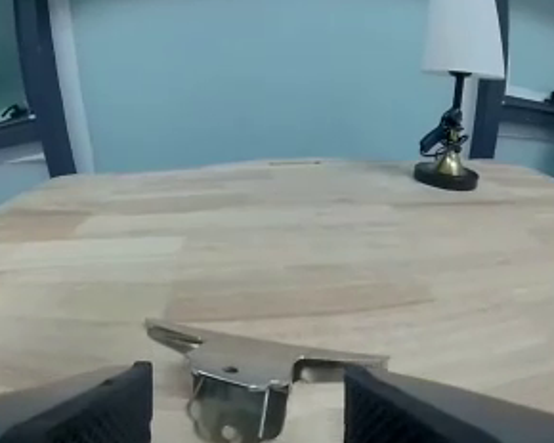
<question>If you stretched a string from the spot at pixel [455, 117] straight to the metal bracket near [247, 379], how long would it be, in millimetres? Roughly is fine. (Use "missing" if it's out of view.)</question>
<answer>Approximately 565 mm</answer>
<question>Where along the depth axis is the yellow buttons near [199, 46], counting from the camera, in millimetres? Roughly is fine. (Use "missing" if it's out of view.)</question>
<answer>missing</answer>
